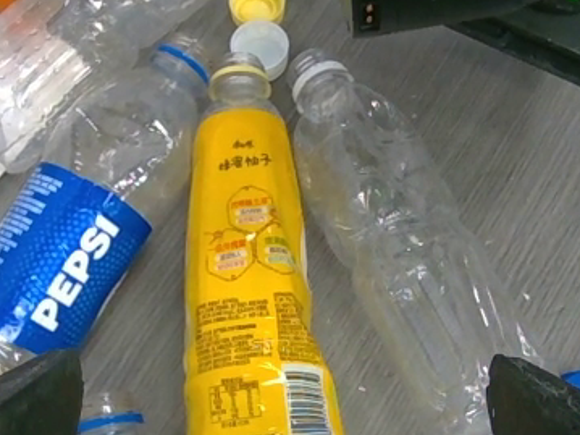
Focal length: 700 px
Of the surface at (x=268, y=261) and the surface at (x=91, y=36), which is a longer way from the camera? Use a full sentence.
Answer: Between the surface at (x=268, y=261) and the surface at (x=91, y=36), the object deeper in the scene is the surface at (x=91, y=36).
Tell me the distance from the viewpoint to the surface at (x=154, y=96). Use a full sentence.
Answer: Measured from the camera, the surface at (x=154, y=96) is 337 millimetres away.
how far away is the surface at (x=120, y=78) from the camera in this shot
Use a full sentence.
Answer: In this image, the depth of the surface at (x=120, y=78) is roughly 344 millimetres.
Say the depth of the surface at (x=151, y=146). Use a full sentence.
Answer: Seen from the camera, the surface at (x=151, y=146) lies at a depth of 325 millimetres.
